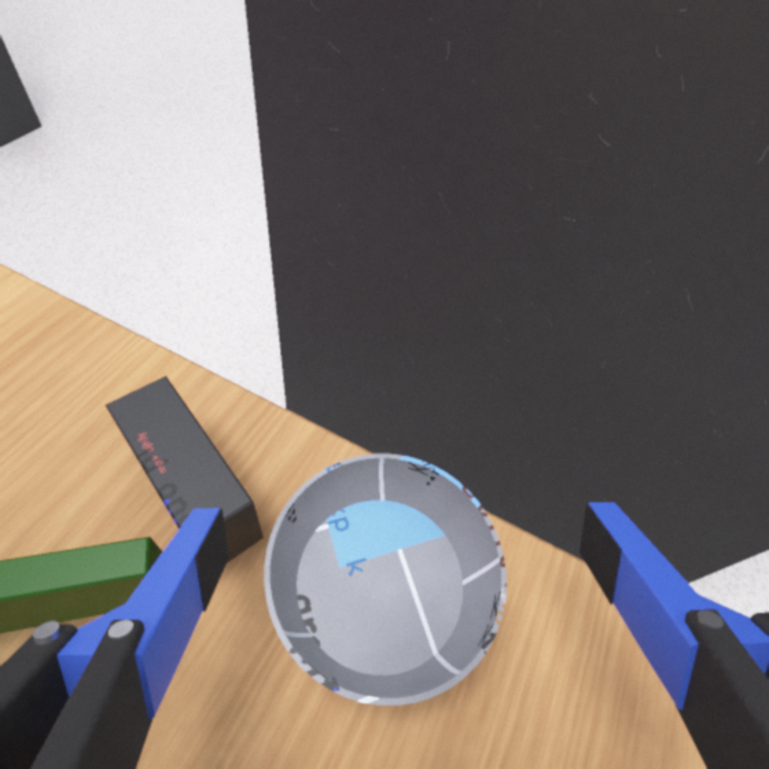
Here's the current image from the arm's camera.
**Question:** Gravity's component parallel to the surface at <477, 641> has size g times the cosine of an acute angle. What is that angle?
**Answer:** 16°

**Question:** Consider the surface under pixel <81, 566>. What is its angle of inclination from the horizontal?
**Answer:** 0°

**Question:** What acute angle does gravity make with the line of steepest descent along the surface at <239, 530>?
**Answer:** 0°

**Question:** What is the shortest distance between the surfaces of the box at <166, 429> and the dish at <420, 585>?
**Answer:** 0.008 m

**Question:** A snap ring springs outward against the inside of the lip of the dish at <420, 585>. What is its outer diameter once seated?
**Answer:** 0.078 m

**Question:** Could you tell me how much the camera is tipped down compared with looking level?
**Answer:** 54°

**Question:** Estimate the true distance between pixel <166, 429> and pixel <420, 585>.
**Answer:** 0.109 m

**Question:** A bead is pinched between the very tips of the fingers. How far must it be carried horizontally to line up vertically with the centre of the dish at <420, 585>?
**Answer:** 0.004 m

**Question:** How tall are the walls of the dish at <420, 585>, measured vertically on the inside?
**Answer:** 0.023 m

